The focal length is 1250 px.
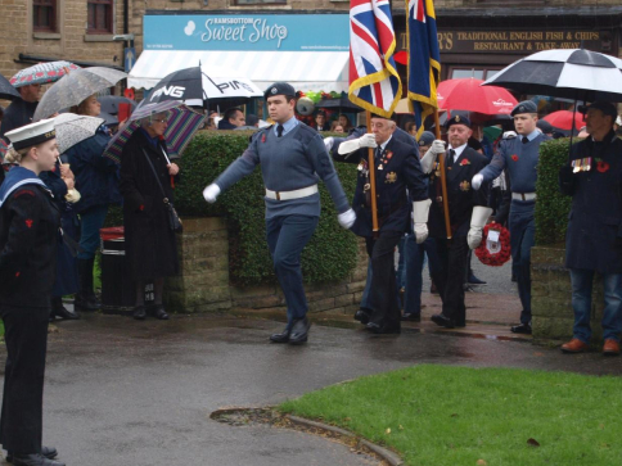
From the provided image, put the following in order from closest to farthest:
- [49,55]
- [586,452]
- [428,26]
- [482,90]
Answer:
[586,452] → [428,26] → [482,90] → [49,55]

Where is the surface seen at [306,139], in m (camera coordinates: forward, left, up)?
(9.65, 0.03, 0.72)

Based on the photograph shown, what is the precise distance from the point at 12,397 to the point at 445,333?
514cm

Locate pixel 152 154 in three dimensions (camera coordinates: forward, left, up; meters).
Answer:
(10.69, 1.35, 0.67)

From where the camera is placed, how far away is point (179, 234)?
443 inches

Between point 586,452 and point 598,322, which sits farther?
point 598,322

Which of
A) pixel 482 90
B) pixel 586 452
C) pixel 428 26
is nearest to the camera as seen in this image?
pixel 586 452

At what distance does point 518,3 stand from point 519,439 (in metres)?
20.9

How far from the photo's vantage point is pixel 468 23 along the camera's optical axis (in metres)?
26.9

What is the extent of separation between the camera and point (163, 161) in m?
10.8

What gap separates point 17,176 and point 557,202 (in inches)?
198

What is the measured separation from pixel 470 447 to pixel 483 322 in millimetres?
5432

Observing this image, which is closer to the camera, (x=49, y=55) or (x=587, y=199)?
(x=587, y=199)

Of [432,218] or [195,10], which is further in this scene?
[195,10]

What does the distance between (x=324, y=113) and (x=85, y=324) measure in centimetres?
1156

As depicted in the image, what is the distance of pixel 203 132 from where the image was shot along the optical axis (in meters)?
11.8

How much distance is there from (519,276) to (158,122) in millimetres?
3445

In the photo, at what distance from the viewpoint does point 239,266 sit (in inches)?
465

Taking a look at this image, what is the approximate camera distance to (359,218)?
1056 centimetres

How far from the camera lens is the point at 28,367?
249 inches

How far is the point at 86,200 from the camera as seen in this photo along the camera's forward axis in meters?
11.3

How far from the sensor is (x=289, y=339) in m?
9.72

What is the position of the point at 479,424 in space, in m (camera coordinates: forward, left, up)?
(7.00, -0.95, -1.07)
